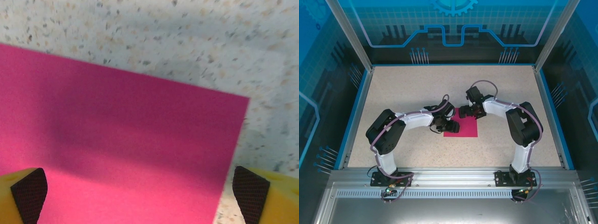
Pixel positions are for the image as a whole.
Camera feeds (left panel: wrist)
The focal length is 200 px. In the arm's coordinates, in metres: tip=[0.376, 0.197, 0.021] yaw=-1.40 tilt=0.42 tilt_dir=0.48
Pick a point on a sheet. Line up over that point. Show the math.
Sheet: pixel (111, 148)
Where the gripper would land: (143, 168)
Offset right in the image ≈ -0.016 m
Offset up in the image ≈ 0.011 m
Image right, in the arm's axes = (cos(yaw), sin(yaw)) = (cos(-1.40), sin(-1.40)) = (0.170, -0.985)
Image up, in the arm's axes = (-sin(yaw), cos(yaw)) = (0.985, 0.170)
Move = offset right × image right + offset up × image up = -0.016 × (0.170, -0.985) + 0.011 × (0.985, 0.170) = (0.008, 0.018) m
Target = tip + move = (0.376, 0.197) + (0.008, 0.018) = (0.384, 0.215) m
Distance to move = √(0.008² + 0.018²) = 0.01970 m
Lined up already (within 0.02 m)? 0.01970 < 0.02, so yes
